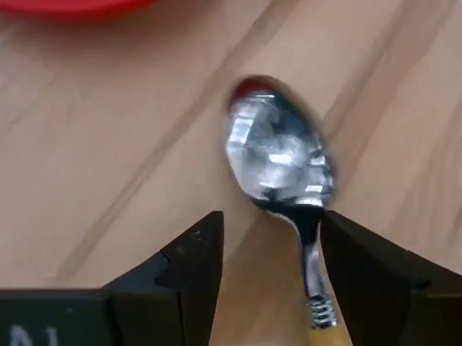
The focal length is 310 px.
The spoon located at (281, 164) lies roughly 24 millimeters from the fingertips.
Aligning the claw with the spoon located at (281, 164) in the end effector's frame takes 3 millimeters to the right and 21 millimeters up.
